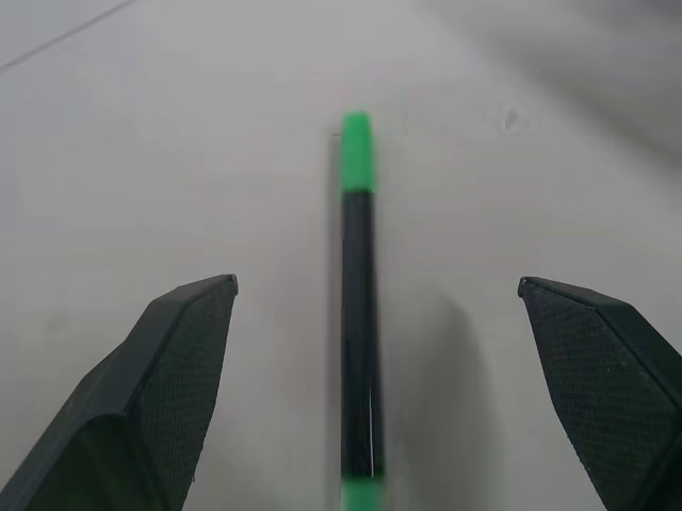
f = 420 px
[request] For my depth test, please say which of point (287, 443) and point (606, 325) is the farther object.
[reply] point (287, 443)
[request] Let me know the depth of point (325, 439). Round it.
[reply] approx. 4 inches
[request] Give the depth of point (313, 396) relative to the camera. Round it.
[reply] approx. 4 inches
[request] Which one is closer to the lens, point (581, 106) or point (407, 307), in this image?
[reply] point (407, 307)
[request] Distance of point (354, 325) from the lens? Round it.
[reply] approx. 4 inches
